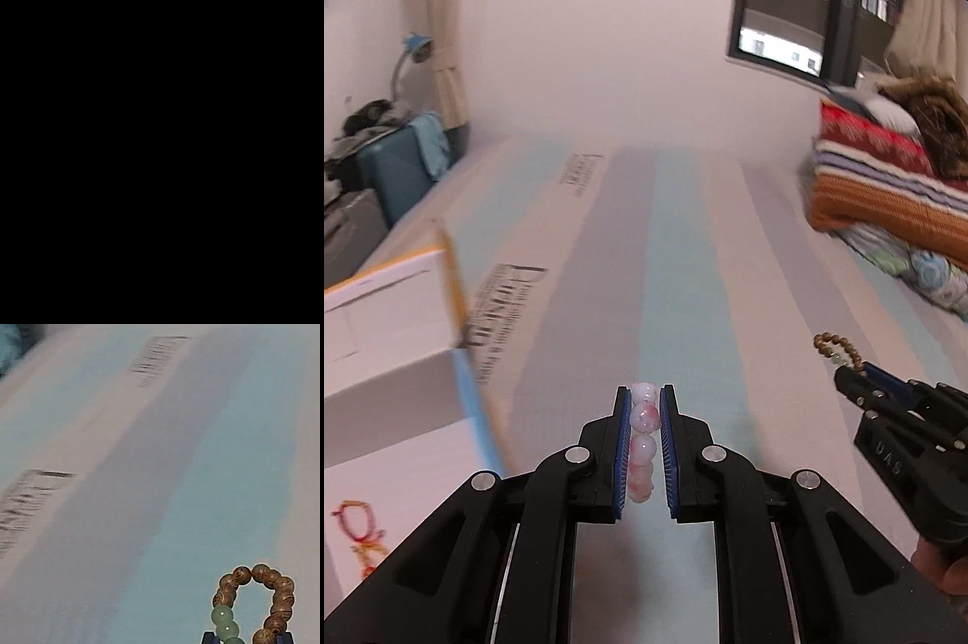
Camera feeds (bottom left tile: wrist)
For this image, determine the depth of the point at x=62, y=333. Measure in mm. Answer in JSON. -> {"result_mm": 1146}
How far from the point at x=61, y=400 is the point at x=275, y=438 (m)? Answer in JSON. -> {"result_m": 0.489}
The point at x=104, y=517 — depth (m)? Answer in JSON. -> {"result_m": 0.467}
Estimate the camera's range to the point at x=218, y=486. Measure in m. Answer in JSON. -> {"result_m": 0.484}
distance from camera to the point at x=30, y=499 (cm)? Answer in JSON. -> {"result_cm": 53.3}
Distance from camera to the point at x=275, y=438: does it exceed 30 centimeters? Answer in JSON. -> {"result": true}
